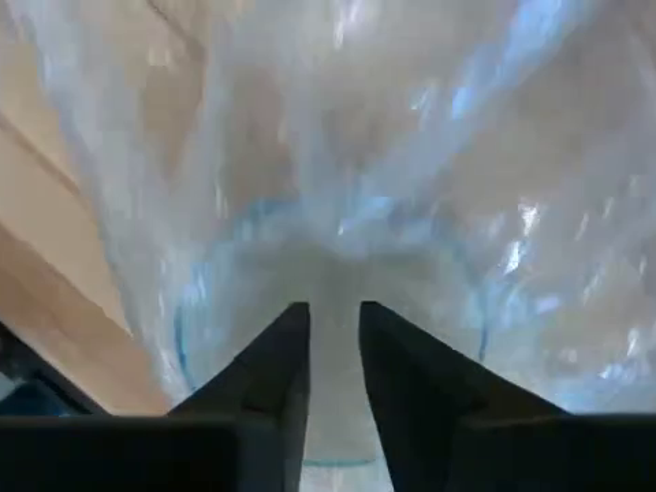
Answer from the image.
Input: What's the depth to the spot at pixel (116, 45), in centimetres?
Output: Its depth is about 18.9 centimetres.
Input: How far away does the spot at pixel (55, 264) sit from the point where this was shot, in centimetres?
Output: Somewhere near 22.2 centimetres.
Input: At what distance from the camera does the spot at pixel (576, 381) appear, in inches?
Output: Looks like 7.8 inches.
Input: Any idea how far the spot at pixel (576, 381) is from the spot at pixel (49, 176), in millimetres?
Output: 262 millimetres
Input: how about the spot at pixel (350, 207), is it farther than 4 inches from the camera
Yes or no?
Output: Yes.
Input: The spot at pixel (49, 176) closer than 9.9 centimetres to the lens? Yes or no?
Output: No.
